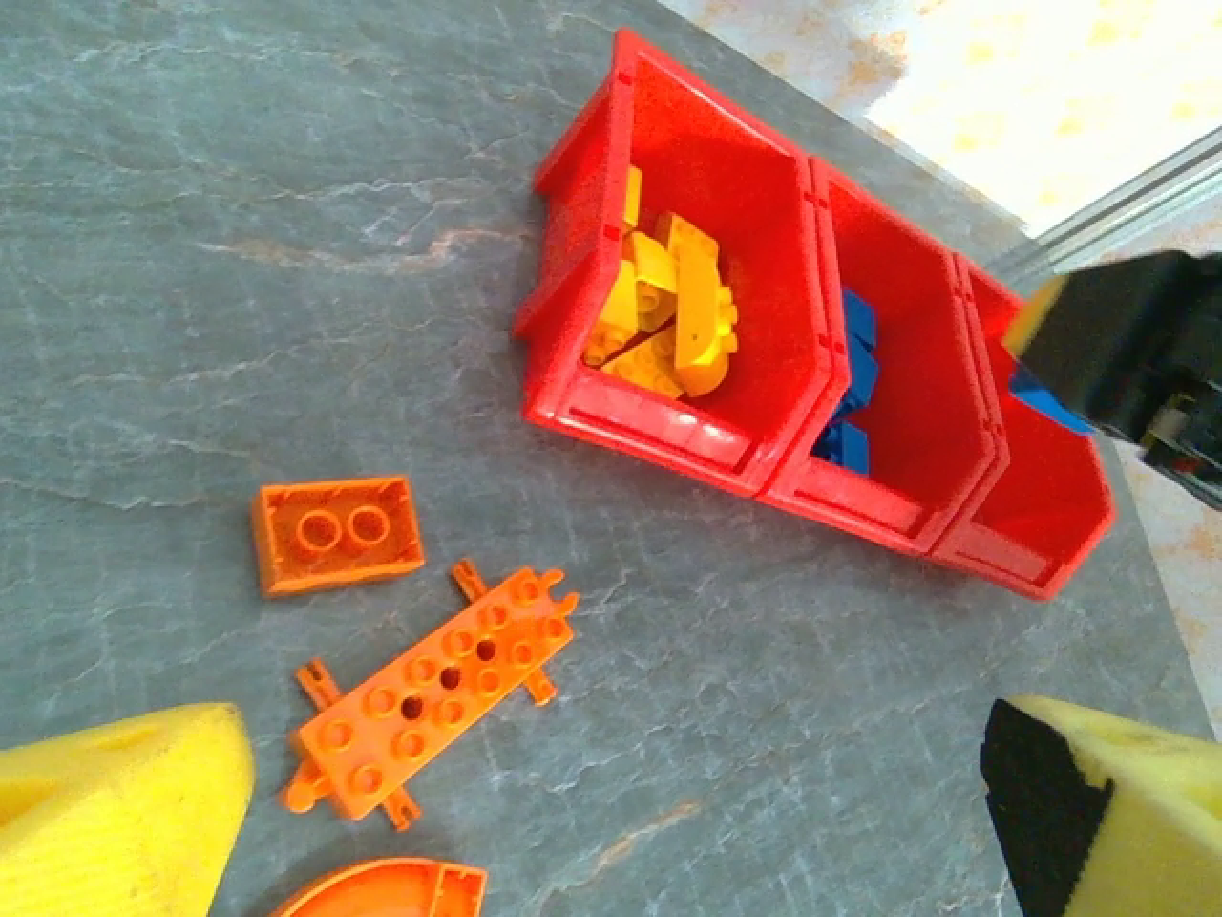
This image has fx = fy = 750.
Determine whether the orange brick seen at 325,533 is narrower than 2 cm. No
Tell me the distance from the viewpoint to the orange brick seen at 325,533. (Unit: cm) 24.4 cm
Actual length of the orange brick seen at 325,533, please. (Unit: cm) 5.0 cm
